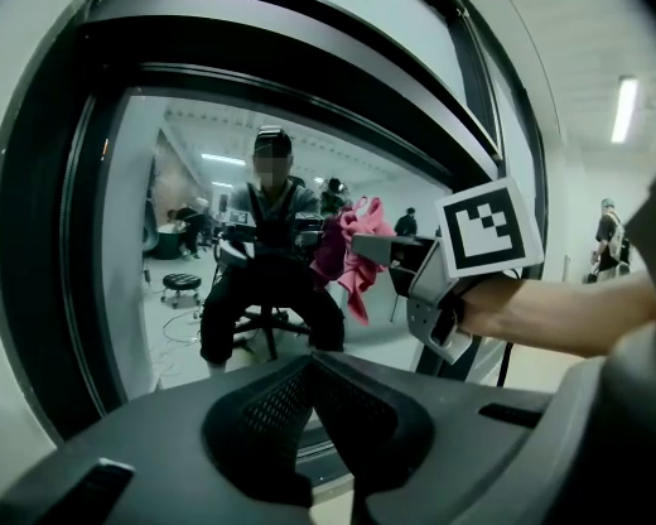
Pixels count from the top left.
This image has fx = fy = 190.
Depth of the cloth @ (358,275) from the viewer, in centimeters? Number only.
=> 24.7
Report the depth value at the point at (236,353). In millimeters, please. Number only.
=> 880
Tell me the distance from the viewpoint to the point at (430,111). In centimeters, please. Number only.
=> 24.3
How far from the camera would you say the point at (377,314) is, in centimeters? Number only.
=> 133.0
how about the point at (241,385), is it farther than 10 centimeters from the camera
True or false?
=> False
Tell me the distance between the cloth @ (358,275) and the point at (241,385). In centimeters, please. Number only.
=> 20.1
